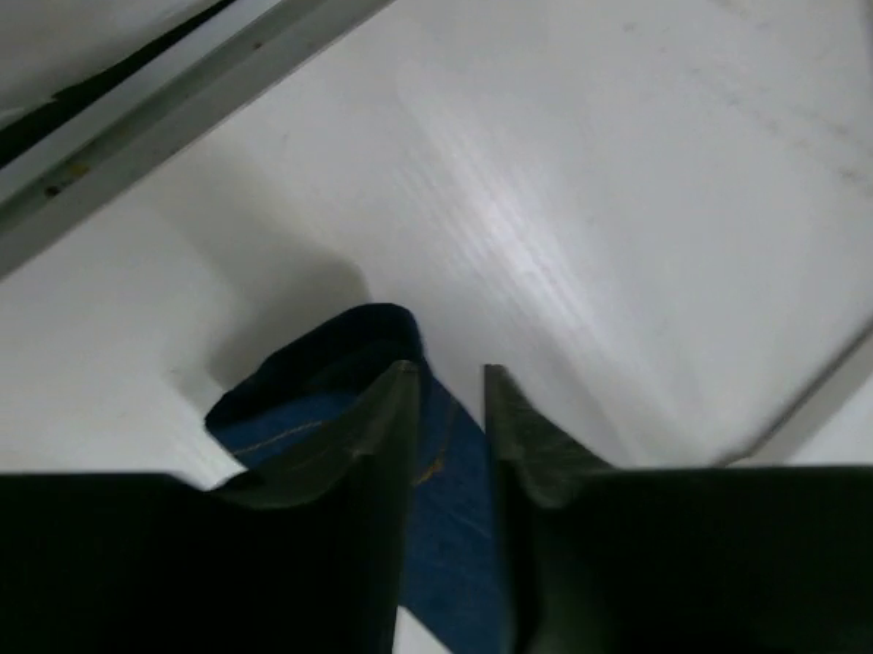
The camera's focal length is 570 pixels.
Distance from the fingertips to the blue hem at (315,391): 11 centimetres.
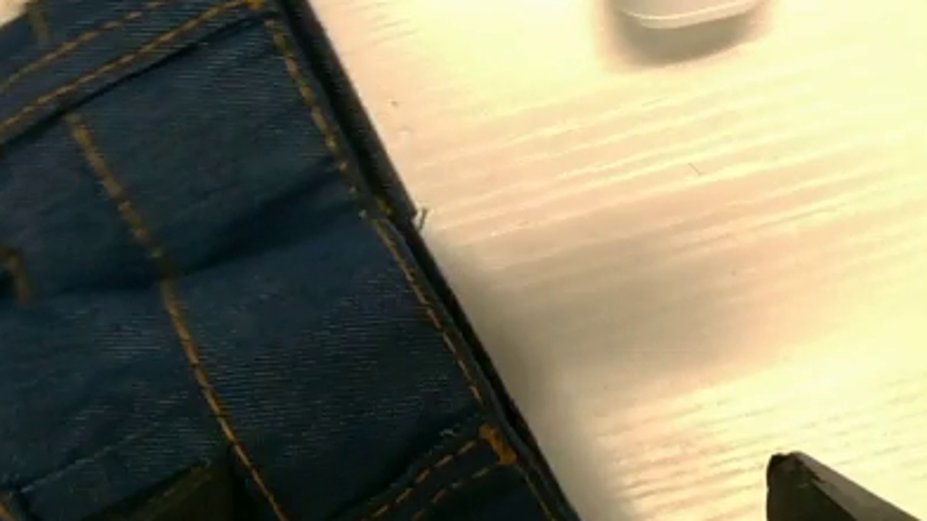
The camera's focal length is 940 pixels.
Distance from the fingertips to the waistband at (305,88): 7 centimetres.
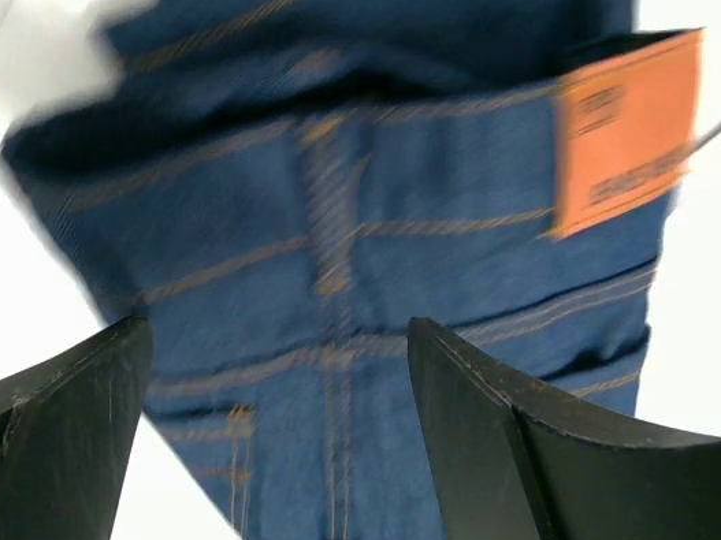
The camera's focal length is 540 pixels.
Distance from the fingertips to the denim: 4 centimetres.
